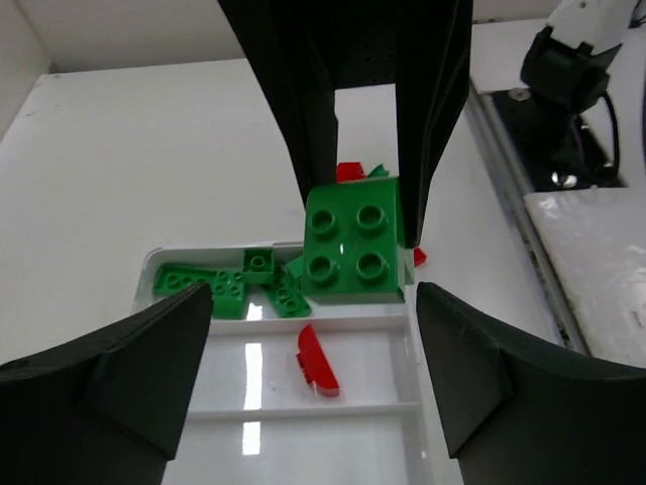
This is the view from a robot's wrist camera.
depth from camera for the point at column 74, row 367
(in m) Digits only.
0.073
Taking 0.06 metres as the threshold, is the point at column 149, row 437 beyond it from the camera? Reply YES or NO.
YES
Tell me the distance between the camera and the point at column 528, row 114. (in m) Digits only.
0.525
Which one is farther, camera-wise: the point at column 227, row 290 or the point at column 552, row 107?
point at column 552, row 107
What distance separates the point at column 568, row 371 from the camera? (in m) Digits only.
0.065
So how far away from us is the point at column 350, row 281 in this picture? (in m) Digits only.
0.126
What is the direct line distance between the point at column 74, row 367 and the point at column 227, row 290? (in m) Digits only.
0.335
